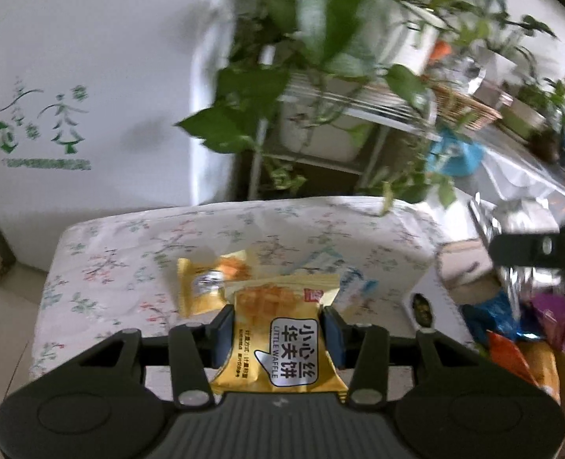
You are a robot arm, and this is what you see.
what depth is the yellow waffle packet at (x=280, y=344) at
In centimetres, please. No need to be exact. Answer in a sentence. It's roughly 12 cm from the lens.
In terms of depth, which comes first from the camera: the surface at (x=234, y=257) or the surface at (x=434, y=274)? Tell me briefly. The surface at (x=434, y=274), I think.
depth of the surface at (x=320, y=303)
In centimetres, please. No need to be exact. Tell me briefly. Somewhere near 14 cm.
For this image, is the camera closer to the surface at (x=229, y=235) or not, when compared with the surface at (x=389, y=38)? No.
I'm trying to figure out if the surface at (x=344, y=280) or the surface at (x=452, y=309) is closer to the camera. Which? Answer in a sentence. The surface at (x=452, y=309) is nearer.
